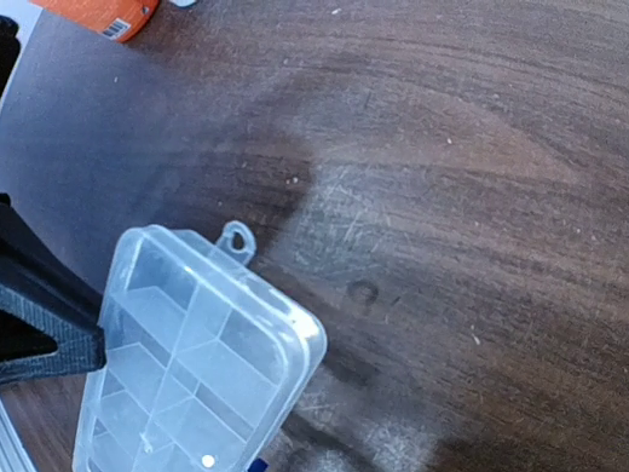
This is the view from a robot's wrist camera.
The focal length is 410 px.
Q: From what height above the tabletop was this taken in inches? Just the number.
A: 4.4
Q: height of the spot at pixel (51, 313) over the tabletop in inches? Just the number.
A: 2.3
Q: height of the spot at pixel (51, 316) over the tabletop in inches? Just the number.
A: 2.3
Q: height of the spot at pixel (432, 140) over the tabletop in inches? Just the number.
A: 0.0
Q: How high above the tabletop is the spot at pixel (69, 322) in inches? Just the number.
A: 2.1
